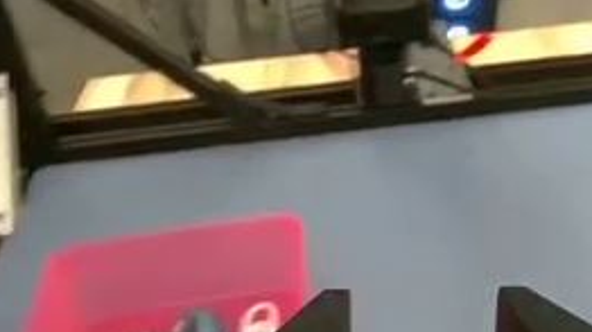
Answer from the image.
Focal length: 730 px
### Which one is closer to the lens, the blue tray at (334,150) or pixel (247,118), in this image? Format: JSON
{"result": null}

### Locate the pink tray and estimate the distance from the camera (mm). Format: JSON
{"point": [138, 265], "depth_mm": 553}

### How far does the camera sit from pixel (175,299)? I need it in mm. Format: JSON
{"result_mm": 568}

